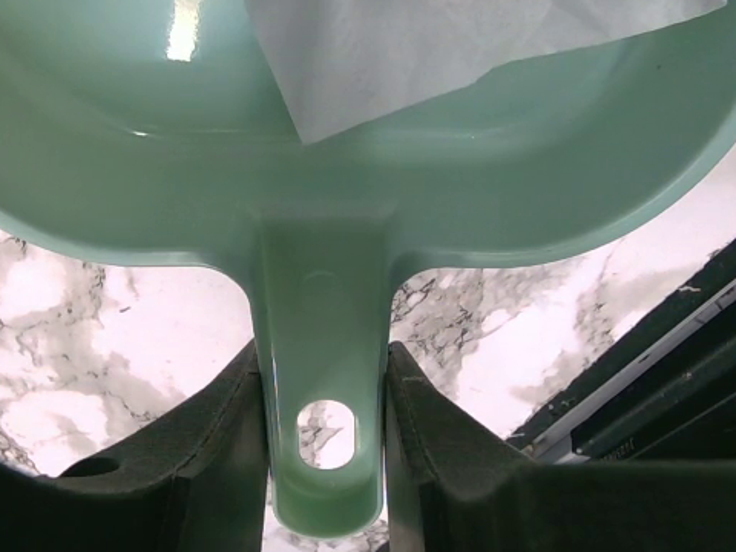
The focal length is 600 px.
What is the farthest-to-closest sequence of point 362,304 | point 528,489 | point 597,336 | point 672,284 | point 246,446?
point 597,336 > point 672,284 > point 362,304 > point 246,446 > point 528,489

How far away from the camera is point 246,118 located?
0.125 m

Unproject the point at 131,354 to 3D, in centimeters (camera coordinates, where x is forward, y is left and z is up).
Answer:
(22.4, 8.9, -3.0)

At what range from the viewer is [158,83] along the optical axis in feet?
0.396

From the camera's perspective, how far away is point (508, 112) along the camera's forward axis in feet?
0.404

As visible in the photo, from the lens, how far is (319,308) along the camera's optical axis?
0.375 feet

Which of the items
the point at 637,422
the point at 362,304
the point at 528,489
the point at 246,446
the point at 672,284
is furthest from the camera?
the point at 637,422

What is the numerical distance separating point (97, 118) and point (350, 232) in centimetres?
5.8

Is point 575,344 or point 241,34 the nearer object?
point 241,34

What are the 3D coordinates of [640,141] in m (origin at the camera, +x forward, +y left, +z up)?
(0.108, -0.049, 0.024)

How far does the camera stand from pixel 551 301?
189mm

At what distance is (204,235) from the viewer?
0.108 meters

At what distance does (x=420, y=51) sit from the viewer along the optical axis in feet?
0.366

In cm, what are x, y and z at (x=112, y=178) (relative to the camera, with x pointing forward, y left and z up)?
(11.4, 4.9, 1.9)

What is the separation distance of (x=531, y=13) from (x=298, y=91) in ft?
0.148

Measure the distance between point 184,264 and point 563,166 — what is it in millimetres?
73

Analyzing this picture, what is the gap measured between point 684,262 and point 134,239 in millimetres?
148

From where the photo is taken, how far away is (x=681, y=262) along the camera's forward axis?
0.173 meters

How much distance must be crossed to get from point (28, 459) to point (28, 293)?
0.158 meters

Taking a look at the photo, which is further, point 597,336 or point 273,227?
point 597,336

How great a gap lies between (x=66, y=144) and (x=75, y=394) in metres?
0.170

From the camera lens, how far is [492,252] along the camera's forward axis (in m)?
0.108
